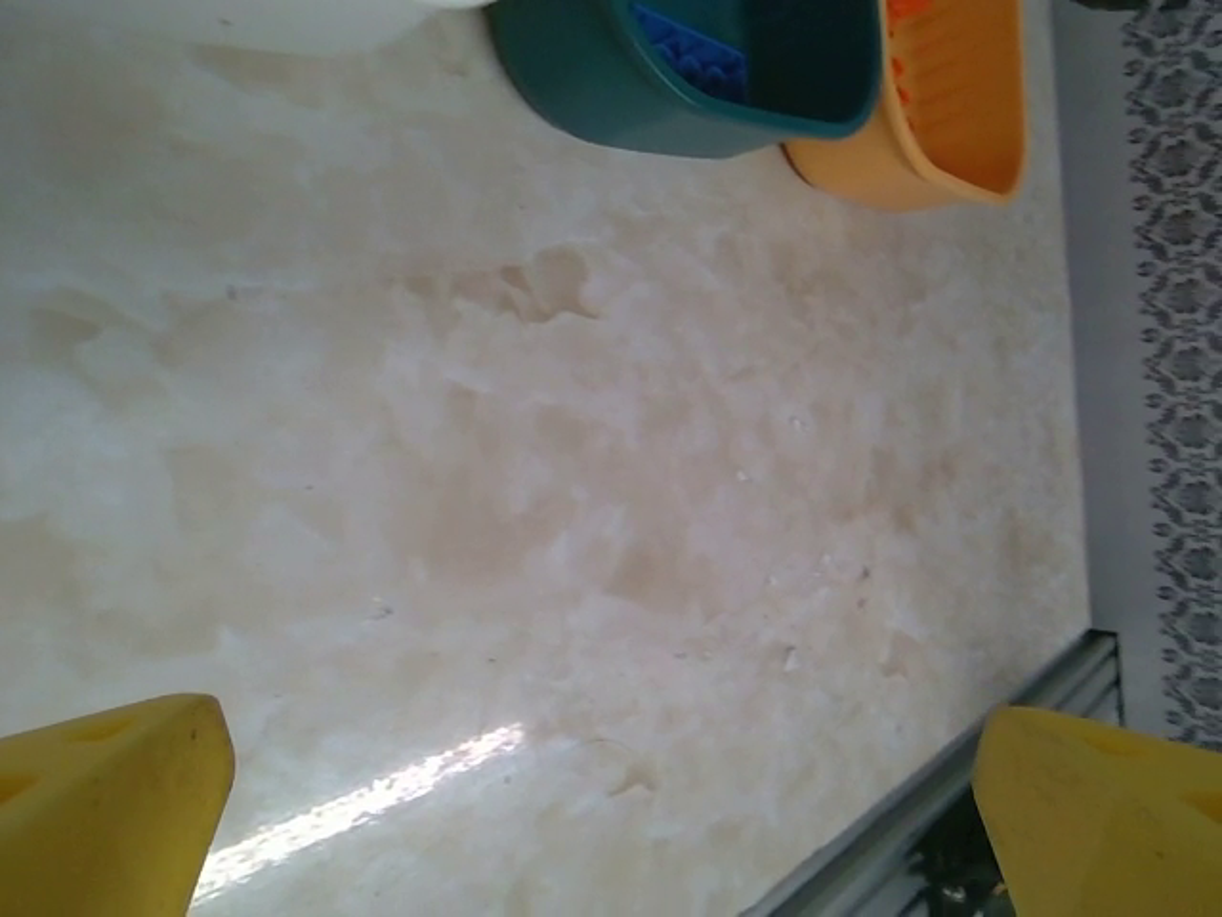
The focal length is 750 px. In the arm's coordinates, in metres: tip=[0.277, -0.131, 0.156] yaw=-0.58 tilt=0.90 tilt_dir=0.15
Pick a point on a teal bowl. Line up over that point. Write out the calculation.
Teal bowl: pixel (613, 107)
Going straight down, the gripper lands at: (235, 628)
Offset right in the image: about 0.097 m
Offset up in the image: about 0.166 m
Image right, in the arm's axes = (cos(yaw), sin(yaw)) = (cos(-0.58), sin(-0.58)) = (0.836, -0.548)
Image up, in the arm's axes = (-sin(yaw), cos(yaw)) = (0.548, 0.836)
Move = offset right * image right + offset up * image up = 0.097 * (0.836, -0.548) + 0.166 * (0.548, 0.836) = (0.172, 0.086) m
New position = tip + move = (0.277, -0.131) + (0.172, 0.086) = (0.449, -0.045) m
Length of the move = sqrt(0.172^2 + 0.086^2) = 0.192 m
Lined up before the move (within 0.02 m)? 0.192 >= 0.02, so no
